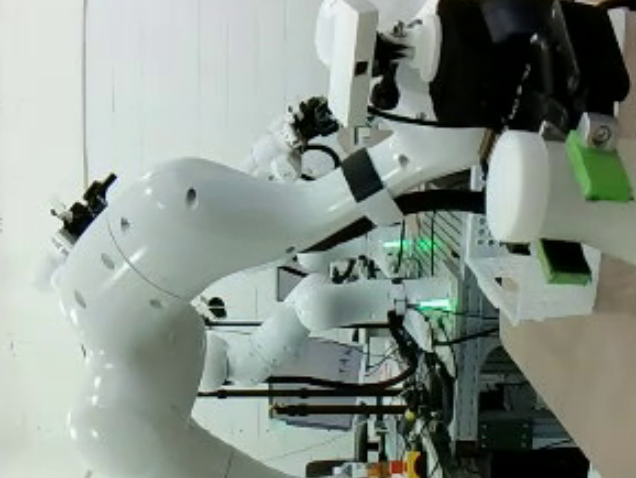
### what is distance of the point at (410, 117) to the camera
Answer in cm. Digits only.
47.6

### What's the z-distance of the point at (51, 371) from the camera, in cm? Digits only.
448.4

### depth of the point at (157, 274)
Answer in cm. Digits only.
60.4

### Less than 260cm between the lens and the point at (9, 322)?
no

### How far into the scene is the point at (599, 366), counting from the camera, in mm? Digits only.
651

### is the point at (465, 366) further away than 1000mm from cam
yes

